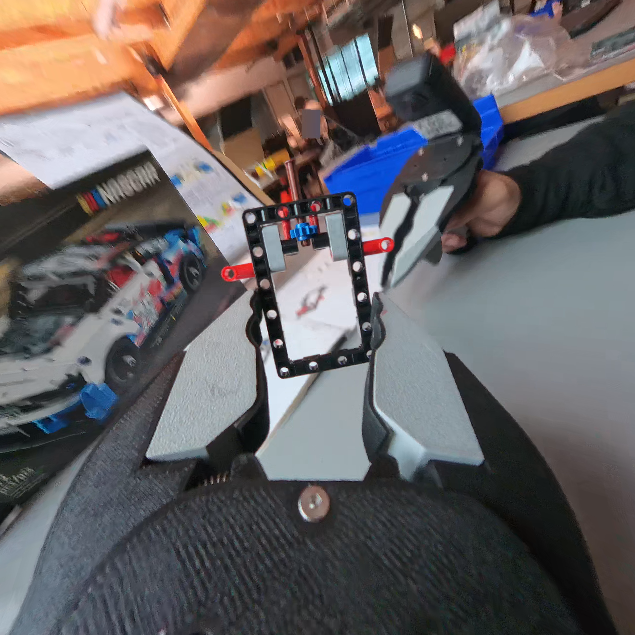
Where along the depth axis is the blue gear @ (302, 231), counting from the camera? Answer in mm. ~129 mm
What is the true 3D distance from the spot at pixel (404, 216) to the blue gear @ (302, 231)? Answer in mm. ~174 mm
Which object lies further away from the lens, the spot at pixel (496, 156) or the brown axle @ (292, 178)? the spot at pixel (496, 156)
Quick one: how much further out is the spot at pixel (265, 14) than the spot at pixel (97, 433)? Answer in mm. ~4546 mm
